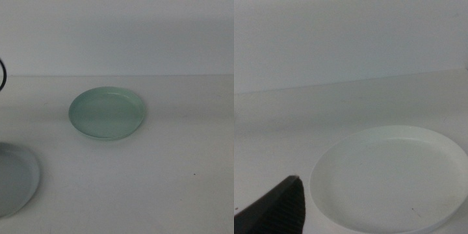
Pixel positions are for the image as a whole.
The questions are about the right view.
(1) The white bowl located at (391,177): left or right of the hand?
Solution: right
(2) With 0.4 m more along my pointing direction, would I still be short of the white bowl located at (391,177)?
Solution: No.
